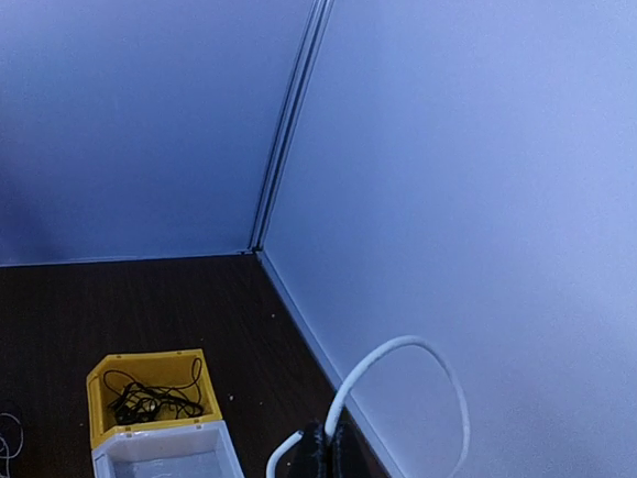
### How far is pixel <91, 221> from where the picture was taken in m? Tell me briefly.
Pixel <91, 221> sits about 0.686 m away.

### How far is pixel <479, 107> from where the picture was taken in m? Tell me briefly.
Pixel <479, 107> sits about 0.394 m away.

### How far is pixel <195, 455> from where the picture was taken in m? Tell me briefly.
Pixel <195, 455> sits about 0.438 m away.

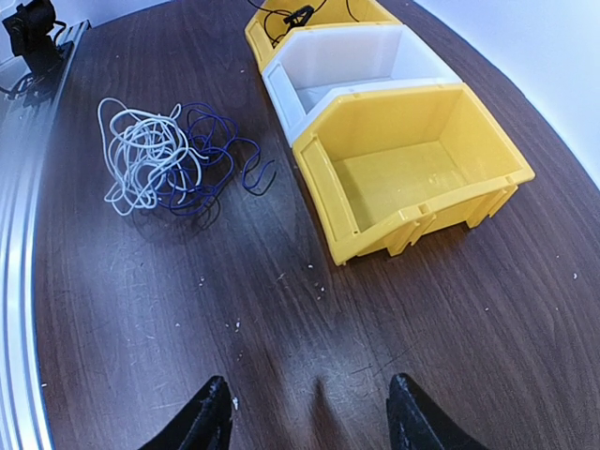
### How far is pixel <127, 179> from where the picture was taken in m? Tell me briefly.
Pixel <127, 179> sits about 0.293 m away.

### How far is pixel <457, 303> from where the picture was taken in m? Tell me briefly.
Pixel <457, 303> sits about 0.247 m away.

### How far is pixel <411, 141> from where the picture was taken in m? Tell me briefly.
Pixel <411, 141> sits about 0.316 m away.

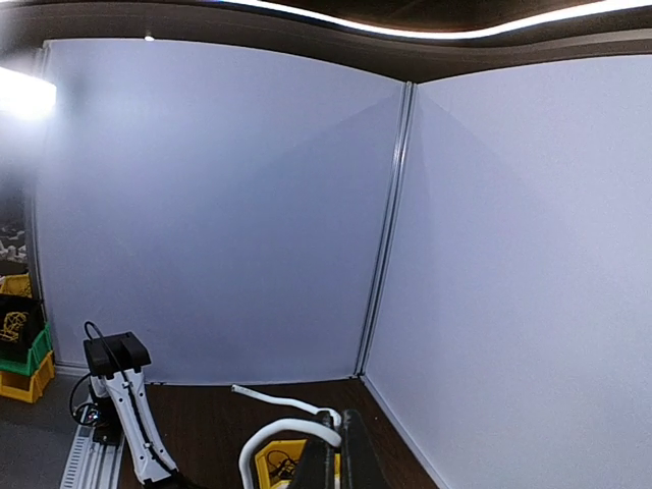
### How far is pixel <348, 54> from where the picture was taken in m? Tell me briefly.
Pixel <348, 54> sits about 3.001 m away.

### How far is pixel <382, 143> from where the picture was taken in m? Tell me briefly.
Pixel <382, 143> sits about 0.954 m away.

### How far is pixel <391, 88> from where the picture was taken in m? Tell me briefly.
Pixel <391, 88> sits about 0.914 m away.

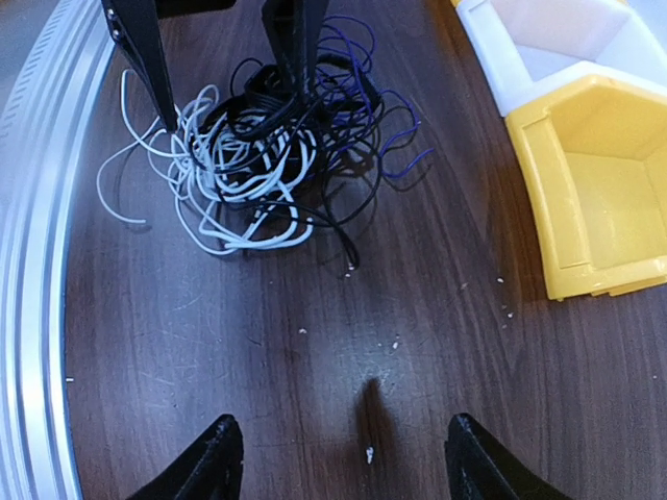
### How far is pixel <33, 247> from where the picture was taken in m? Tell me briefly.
Pixel <33, 247> sits about 0.186 m away.

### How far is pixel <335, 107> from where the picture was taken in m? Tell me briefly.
Pixel <335, 107> sits about 0.206 m away.

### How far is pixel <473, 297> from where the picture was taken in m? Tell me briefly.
Pixel <473, 297> sits about 0.193 m away.

